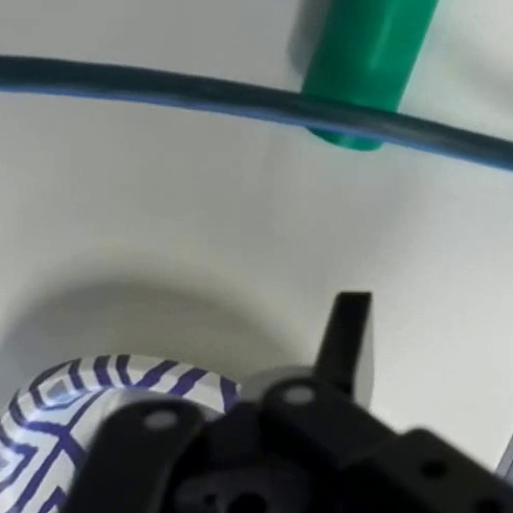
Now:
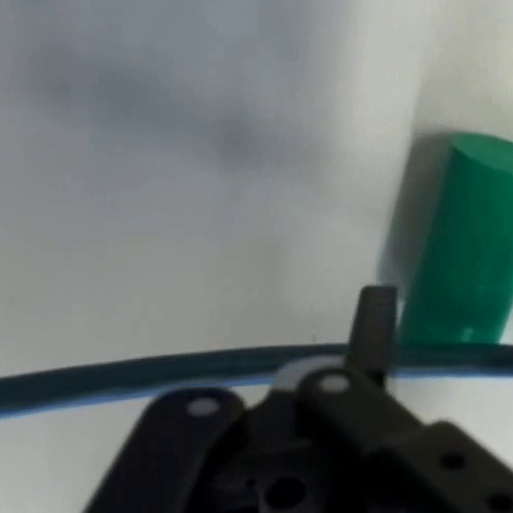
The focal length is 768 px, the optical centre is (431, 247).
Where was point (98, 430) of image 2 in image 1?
[22, 187]
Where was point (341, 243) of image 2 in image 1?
[256, 17]
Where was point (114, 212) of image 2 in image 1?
out of view
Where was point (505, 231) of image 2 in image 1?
[398, 2]
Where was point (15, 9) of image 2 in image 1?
out of view
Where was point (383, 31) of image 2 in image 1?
out of view
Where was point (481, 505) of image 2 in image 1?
on the gripper
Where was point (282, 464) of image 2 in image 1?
on the gripper
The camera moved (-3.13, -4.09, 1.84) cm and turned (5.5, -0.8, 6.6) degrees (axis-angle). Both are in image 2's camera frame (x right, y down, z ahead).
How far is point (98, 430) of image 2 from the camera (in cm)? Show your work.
Match in image 1: (22, 187)
Lens distortion: small
Without the rotation = (22, 187) rotated by (-5.5, 0.8, -6.6) degrees = (36, 307)
Parallax in y = 307 - 430 = -123 px
Pixels from centre = 307 - 247 = 60 px
Depth = (focal length * move down - pixels from centre * move ahead) / parallax = (768 * (-4.09) - 60 * 1.84) / (-123) = (-3141.12 - 110.4) / (-123) = -3251.52 / (-123) = 26.4 cm
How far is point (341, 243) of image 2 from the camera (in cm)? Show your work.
Match in image 1: (256, 17)
Lens distortion: small
Without the rotation = (256, 17) rotated by (-5.5, 0.8, -6.6) degrees = (251, 116)
Parallax in y = 116 - 243 = -127 px
Pixels from centre = 116 - 247 = -131 px
Depth = (focal length * move down - pixels from centre * move ahead) / parallax = (768 * (-4.09) - (-131) * 1.84) / (-127) = (-3141.12 - (-241.04)) / (-127) = -2900.08 / (-127) = 22.8 cm
